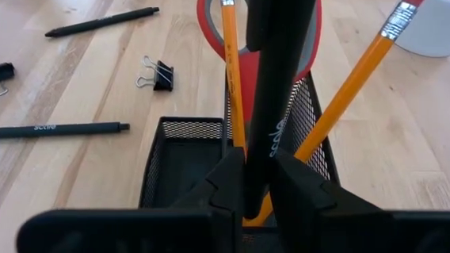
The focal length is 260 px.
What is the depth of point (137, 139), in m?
0.239
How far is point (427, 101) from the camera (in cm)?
29.0
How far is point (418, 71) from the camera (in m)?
0.322
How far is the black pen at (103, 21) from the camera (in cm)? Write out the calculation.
True span ≈ 14.7 cm
Edge pixels: (45, 35), (159, 9)
Span in the image = √((159 − 45)² + (35 − 9)²) = 117 px
Depth = focal length × true span ÷ span in the image = 260 × 14.7 ÷ 117 = 32.7 cm
